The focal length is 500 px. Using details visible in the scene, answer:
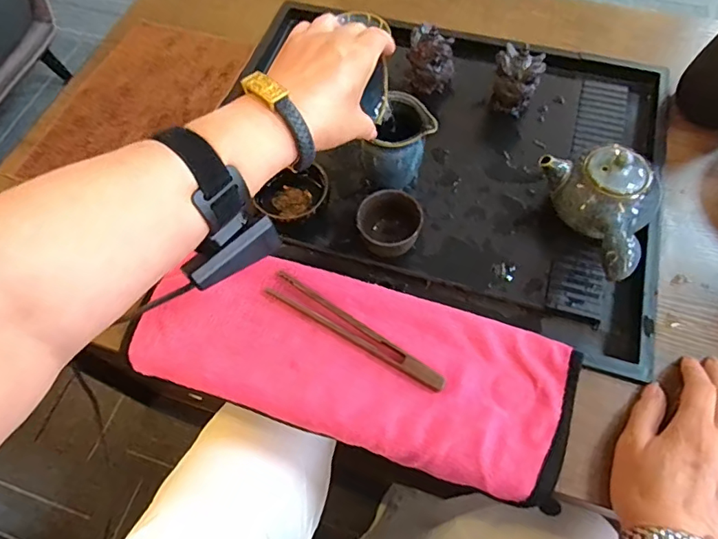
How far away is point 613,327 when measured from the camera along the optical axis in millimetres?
464

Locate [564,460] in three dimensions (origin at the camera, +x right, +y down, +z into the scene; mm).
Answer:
(163, 151, 394)

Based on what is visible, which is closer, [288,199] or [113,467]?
[288,199]

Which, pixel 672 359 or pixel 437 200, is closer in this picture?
pixel 672 359

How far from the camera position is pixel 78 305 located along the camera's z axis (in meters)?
0.242

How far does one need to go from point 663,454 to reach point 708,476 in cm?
2.9

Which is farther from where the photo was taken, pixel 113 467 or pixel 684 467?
pixel 113 467

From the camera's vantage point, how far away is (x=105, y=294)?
25.4 cm

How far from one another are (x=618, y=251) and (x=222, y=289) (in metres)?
0.345

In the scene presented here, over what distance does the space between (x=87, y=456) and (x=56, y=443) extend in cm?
7.0

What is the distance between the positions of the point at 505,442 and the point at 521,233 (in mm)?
206

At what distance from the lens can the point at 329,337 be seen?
1.430 ft

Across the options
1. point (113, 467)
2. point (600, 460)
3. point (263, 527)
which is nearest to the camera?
point (600, 460)

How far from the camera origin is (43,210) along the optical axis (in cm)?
23.7

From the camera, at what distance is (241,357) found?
43.7cm

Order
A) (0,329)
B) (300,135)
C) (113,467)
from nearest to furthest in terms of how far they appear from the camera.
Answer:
(0,329)
(300,135)
(113,467)

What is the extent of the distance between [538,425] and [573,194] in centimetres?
21.3

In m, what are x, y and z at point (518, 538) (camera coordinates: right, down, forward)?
(0.151, 0.255, 0.472)

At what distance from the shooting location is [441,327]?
0.433 meters

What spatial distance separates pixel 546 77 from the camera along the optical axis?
590 mm

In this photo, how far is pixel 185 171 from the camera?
292 mm

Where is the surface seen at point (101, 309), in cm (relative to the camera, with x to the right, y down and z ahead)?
(-13.3, 2.0, 25.6)

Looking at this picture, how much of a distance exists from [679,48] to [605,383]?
44.6 centimetres
